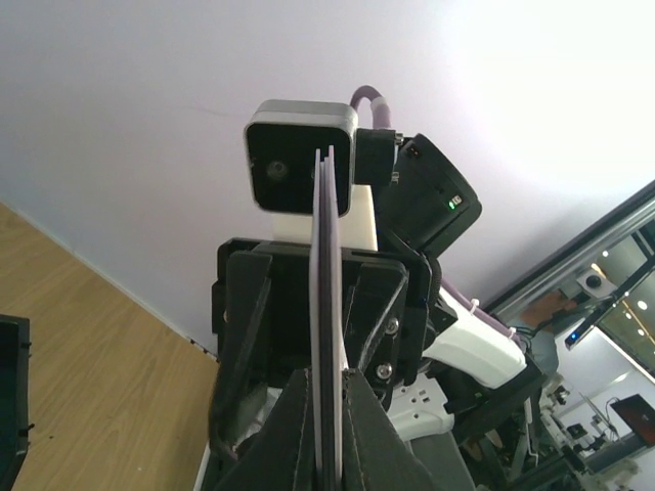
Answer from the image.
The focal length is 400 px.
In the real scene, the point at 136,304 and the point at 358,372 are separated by 65.8 cm, point to point.
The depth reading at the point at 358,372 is 8.9 cm.
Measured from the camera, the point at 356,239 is 19.4 cm away.
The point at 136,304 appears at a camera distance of 66.0 cm.
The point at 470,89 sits 59.3 cm from the camera.
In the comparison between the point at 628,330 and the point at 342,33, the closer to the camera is the point at 342,33.
